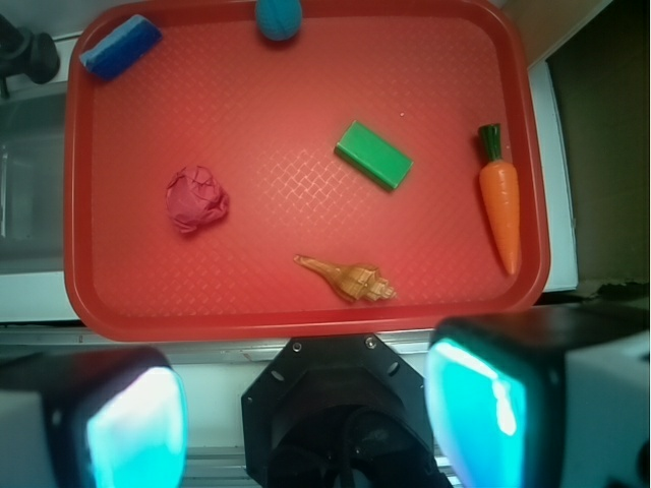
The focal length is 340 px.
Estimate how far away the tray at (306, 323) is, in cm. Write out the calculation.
Actual span ≈ 41.4 cm
Edge pixels: (65, 171), (541, 171)
Apparent span = 541 - 65 = 476 px
Depth = focal length * actual span / apparent span = 340 * 41.4 / 476 = 29.6 cm
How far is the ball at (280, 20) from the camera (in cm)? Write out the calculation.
Actual span ≈ 3.8 cm
Edge pixels: (256, 20), (301, 20)
Apparent span = 301 - 256 = 45 px
Depth = focal length * actual span / apparent span = 340 * 3.8 / 45 = 28.7 cm
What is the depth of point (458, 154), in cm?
29.6
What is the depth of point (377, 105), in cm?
29.6
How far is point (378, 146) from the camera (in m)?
0.28
